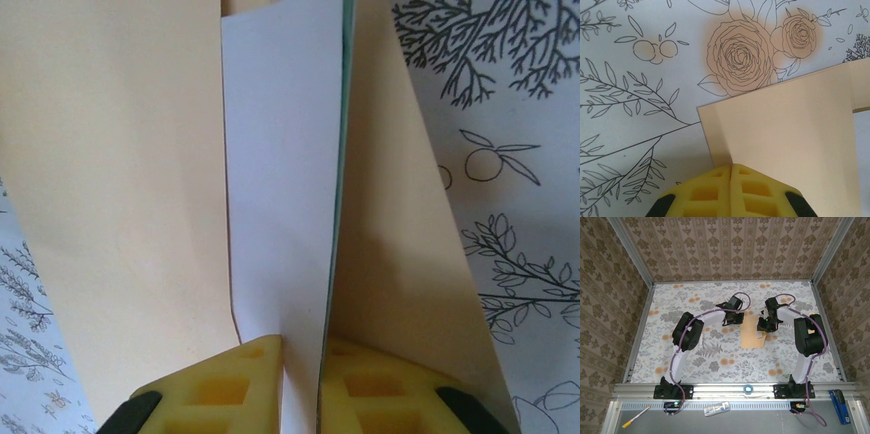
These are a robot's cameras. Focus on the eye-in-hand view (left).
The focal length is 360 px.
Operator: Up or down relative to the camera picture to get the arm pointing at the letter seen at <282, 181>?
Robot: Up
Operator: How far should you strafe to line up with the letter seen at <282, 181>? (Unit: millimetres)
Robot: Left: 3 millimeters
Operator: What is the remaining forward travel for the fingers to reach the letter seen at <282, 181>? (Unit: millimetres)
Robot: ~5 millimeters
